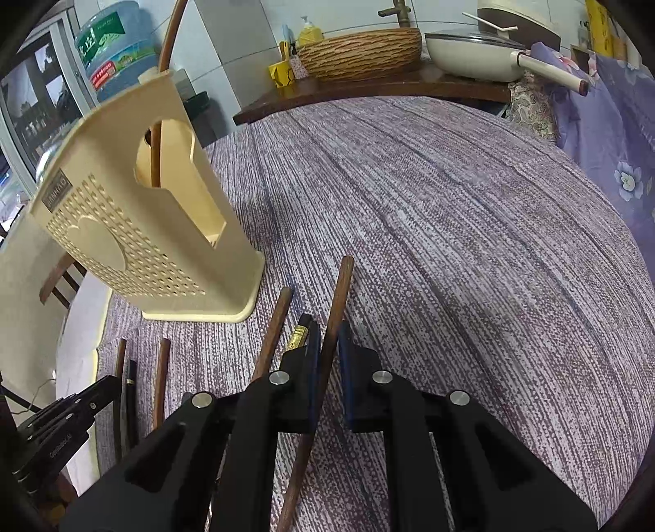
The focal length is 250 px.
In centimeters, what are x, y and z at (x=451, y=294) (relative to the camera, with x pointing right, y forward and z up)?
(7.5, 13.9, -1.8)

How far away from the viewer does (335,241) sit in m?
0.190

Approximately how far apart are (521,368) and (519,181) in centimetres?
17.8

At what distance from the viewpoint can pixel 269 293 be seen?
0.175 meters

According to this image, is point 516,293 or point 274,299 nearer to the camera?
point 516,293

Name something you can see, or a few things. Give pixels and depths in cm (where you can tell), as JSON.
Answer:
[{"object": "side shelf", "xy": [369, 88], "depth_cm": 49.8}, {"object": "woven basket", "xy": [360, 51], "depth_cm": 45.2}, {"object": "white pan", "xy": [471, 53]}, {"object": "yellow mug", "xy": [281, 74], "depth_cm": 74.6}]

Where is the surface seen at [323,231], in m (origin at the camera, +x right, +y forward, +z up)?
(-0.003, 0.202, 0.027)

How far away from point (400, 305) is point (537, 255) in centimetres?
11.2

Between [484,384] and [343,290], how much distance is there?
0.098 metres

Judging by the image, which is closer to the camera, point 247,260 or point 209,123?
point 247,260

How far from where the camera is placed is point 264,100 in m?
0.675

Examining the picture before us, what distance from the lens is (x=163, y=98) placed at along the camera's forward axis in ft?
0.273

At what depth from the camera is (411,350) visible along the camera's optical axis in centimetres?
12.7

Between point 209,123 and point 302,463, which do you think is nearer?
point 302,463

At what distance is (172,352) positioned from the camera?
0.532 ft

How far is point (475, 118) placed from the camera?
0.278 meters

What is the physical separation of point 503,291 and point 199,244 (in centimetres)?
18.1

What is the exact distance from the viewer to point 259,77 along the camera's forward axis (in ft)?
2.388
